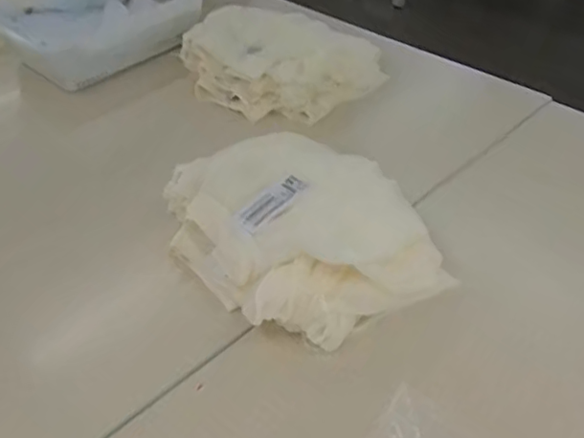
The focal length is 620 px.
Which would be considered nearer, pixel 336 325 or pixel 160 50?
pixel 336 325

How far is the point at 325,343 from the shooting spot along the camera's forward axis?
2.493ft

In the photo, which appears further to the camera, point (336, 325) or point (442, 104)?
point (442, 104)

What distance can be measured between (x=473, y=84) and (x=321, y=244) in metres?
0.589

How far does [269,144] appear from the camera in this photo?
929mm

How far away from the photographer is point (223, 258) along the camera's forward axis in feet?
2.797

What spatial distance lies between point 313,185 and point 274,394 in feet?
0.974

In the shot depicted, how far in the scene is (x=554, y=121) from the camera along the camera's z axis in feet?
3.355

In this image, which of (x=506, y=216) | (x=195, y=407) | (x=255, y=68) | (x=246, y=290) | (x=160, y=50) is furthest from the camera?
(x=160, y=50)

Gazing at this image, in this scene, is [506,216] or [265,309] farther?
[506,216]

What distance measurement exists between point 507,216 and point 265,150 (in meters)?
0.435

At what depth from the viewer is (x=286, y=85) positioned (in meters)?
1.111

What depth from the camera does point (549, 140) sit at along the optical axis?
40.35 inches

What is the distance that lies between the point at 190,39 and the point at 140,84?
16.8cm

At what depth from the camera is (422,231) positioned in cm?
82.8

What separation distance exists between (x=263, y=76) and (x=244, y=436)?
65.3 centimetres

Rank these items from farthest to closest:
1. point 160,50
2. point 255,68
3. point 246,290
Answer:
point 160,50 → point 255,68 → point 246,290

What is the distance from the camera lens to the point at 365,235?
0.816m

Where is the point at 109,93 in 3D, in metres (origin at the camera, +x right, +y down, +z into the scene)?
(-0.375, -0.259, 1.275)

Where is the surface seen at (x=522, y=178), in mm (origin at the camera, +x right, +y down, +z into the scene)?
(383, -68, 1034)

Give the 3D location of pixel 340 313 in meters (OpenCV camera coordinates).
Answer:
(0.060, 0.117, 0.768)

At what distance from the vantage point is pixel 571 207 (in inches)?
40.78

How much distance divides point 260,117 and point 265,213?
345 millimetres
